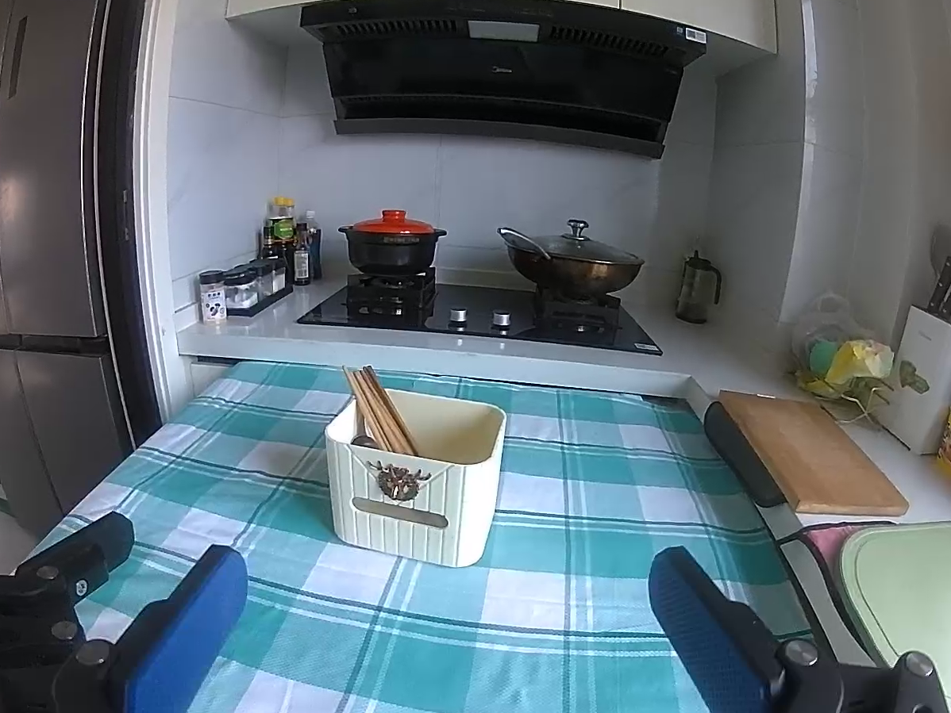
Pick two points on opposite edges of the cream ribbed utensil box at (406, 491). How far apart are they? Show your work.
True span ≈ 17.9 cm
Endpoints: (397, 555), (422, 394)
Apparent span = √((422 − 397)² + (555 − 394)²) = 163 px
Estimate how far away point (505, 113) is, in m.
1.097
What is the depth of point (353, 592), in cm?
43.7
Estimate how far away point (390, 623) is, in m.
0.407
